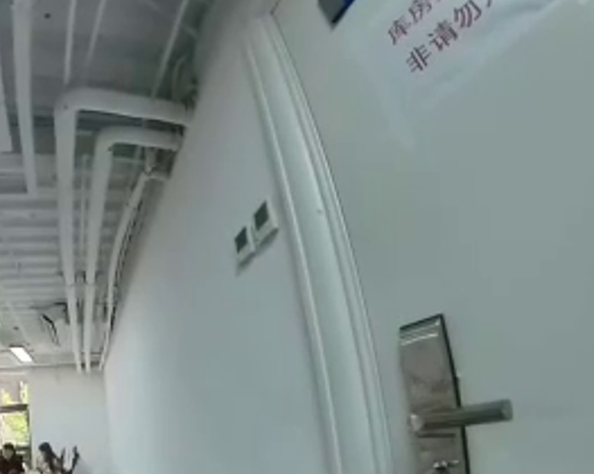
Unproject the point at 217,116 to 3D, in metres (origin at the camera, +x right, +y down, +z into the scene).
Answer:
(-0.184, -0.304, 0.849)

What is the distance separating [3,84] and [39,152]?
1.131 ft

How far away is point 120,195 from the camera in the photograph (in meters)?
1.31

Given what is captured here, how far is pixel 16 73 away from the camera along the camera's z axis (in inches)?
27.64

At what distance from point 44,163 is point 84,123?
0.28 meters

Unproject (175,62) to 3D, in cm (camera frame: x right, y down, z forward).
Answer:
(-33.9, -54.6, 99.5)

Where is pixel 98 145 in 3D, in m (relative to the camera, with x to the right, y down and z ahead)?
(-0.596, -0.318, 0.978)

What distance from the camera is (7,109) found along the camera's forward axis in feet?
2.70

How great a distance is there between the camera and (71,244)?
4.534ft

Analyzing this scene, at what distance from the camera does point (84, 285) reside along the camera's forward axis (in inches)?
68.83

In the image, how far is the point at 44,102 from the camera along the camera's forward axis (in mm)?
979

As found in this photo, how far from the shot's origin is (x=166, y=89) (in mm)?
1022

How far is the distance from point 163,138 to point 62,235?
2.350 feet

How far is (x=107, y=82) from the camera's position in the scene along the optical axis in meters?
0.96

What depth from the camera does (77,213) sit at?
1.25 m
